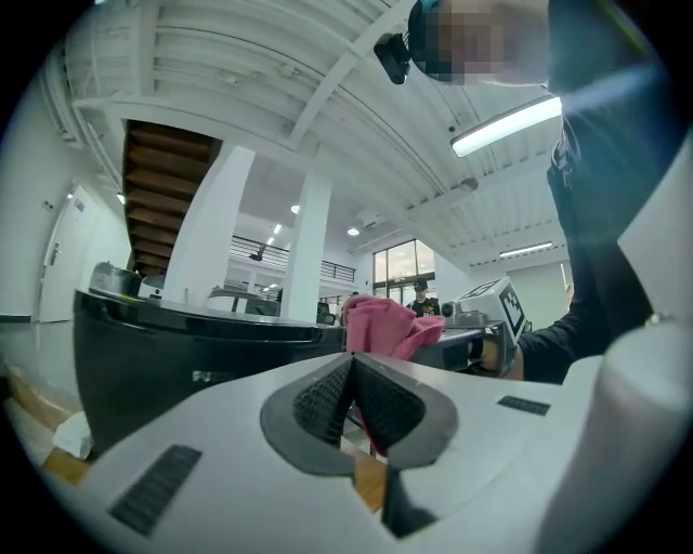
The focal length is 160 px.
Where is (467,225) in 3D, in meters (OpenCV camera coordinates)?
(2.222, -0.885, 2.649)

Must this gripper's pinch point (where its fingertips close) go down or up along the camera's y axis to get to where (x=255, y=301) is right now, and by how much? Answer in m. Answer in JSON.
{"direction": "down", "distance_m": 0.202}

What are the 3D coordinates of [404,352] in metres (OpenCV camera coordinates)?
(0.043, 0.062, 0.116)

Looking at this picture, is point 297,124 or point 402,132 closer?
point 297,124

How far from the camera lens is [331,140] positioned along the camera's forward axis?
1429 mm

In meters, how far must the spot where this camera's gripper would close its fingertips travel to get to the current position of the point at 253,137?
1.845

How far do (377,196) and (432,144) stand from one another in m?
0.878

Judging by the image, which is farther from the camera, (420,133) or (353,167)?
(353,167)

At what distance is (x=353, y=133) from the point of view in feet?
4.412

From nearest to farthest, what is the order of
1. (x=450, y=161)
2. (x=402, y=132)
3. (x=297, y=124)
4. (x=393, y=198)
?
(x=297, y=124) < (x=402, y=132) < (x=450, y=161) < (x=393, y=198)

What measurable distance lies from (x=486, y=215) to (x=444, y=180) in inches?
50.16

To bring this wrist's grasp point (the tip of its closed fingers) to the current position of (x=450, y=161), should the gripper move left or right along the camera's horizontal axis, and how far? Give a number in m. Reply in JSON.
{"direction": "right", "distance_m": 1.152}

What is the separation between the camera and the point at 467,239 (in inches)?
123.22

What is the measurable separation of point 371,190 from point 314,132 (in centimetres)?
93.5

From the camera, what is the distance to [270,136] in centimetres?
114.9

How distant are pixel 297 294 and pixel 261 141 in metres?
1.439

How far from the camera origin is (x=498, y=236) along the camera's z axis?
2780 millimetres

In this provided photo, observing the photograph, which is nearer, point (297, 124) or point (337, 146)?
point (297, 124)

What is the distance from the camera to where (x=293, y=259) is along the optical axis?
1189mm

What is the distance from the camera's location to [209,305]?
3.700 ft

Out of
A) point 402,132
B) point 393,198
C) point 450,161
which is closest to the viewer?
point 402,132

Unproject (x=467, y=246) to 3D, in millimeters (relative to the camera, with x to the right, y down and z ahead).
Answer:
(2738, -609, 3316)

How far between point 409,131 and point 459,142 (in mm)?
524

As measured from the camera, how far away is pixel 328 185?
57.62 inches

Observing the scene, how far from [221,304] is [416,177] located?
2515mm

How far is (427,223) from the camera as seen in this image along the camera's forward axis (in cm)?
273.6

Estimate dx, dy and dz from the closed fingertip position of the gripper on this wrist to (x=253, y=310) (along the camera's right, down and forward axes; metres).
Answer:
(-0.842, 0.277, 1.183)
